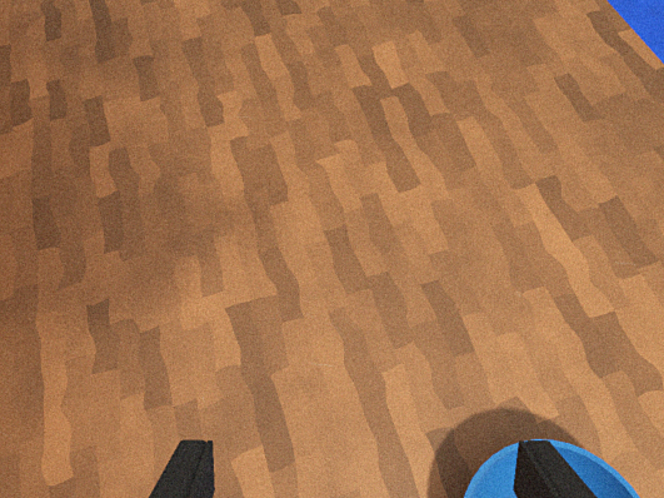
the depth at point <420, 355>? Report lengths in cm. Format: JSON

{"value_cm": 32.7}

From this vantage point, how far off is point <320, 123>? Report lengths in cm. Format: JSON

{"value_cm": 41.5}

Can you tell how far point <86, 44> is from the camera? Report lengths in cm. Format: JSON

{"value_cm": 47.2}

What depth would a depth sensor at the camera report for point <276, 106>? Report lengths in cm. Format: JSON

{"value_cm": 42.5}

